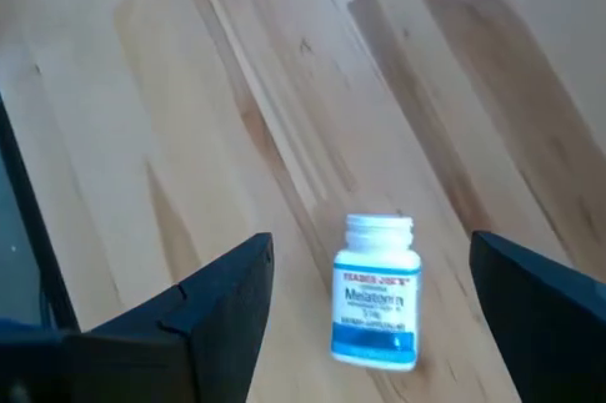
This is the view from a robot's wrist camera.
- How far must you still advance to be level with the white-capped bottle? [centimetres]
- 9.3 centimetres forward.
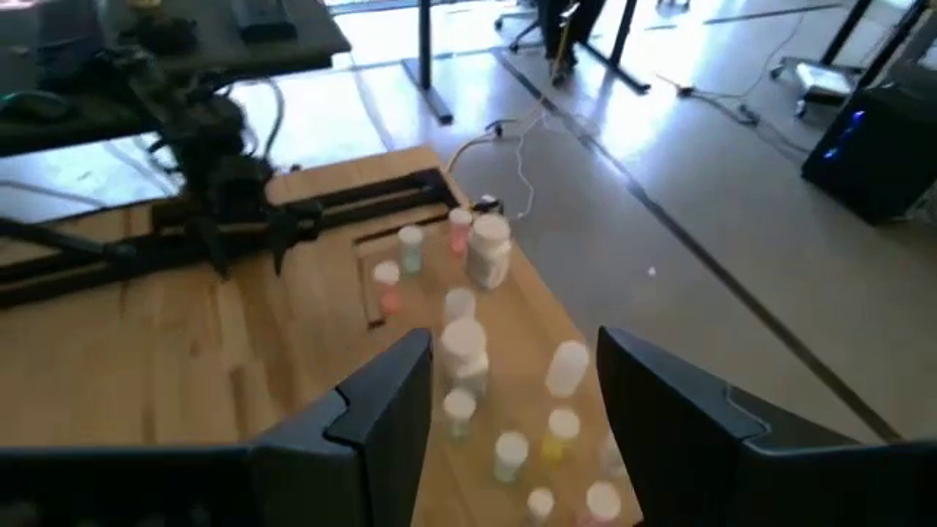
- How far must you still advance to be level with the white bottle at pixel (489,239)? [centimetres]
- 40.2 centimetres forward.
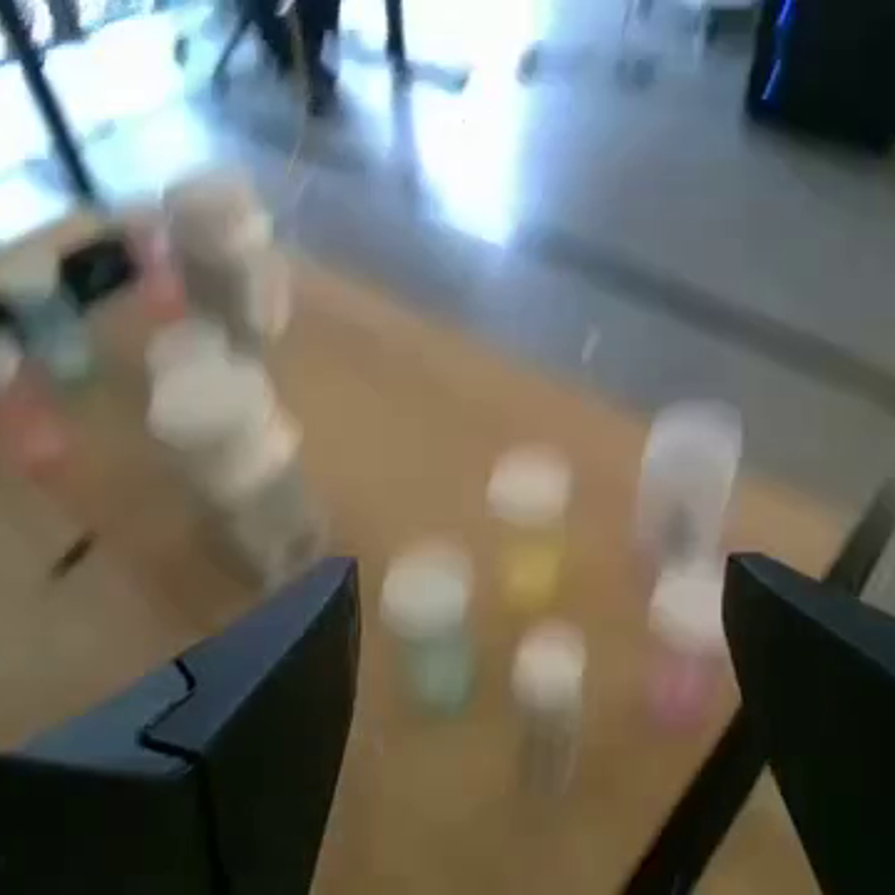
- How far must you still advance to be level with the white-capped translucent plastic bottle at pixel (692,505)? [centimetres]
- 17.9 centimetres forward.
